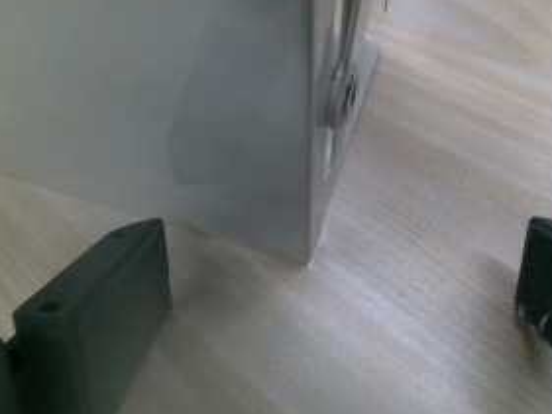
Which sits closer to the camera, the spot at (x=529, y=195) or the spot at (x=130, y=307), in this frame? the spot at (x=130, y=307)
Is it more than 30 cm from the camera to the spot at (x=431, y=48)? no
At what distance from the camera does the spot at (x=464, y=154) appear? 12.1 cm
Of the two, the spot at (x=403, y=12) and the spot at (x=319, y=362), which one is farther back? the spot at (x=403, y=12)
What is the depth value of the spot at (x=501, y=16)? 14.9 cm
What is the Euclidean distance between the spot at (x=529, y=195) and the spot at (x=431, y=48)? 6.1 cm
